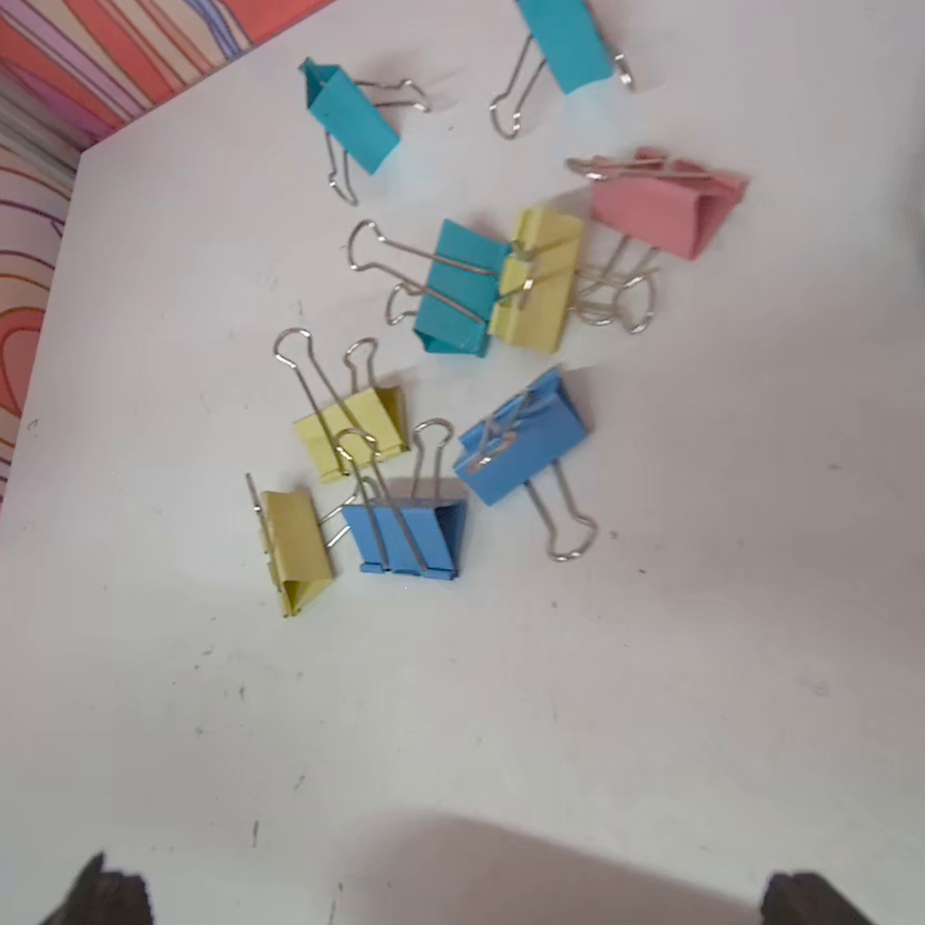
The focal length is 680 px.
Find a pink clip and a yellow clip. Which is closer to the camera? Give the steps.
Pink clip: at (666, 199), depth ≈ 26.0 cm
Yellow clip: at (531, 317), depth ≈ 28.8 cm
Compare the depths: 26.0 < 28.8
Closer: pink clip
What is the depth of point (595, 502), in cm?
27.1
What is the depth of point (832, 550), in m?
0.22
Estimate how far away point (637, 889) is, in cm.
23.1
